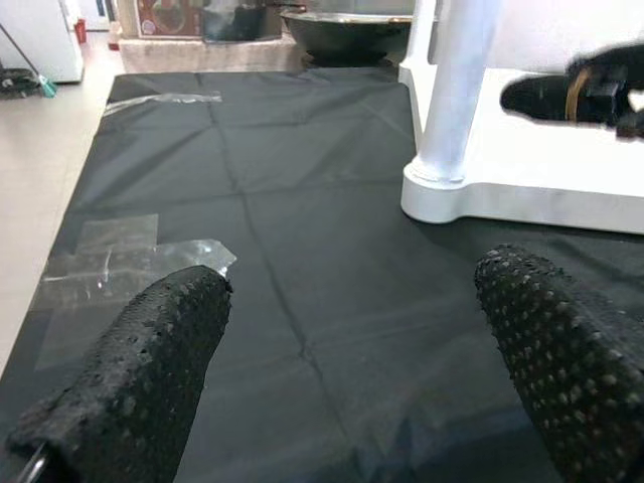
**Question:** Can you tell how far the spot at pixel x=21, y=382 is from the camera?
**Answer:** roughly 183 millimetres

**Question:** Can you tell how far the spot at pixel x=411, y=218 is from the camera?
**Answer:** roughly 320 millimetres

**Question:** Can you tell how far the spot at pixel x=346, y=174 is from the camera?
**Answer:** roughly 387 millimetres

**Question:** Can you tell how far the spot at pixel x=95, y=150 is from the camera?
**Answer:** roughly 406 millimetres

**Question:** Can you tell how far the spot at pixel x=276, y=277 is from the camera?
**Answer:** roughly 249 millimetres

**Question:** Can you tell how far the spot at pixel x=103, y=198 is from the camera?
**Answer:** roughly 323 millimetres

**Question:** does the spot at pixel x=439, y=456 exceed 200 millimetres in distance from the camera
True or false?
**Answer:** false

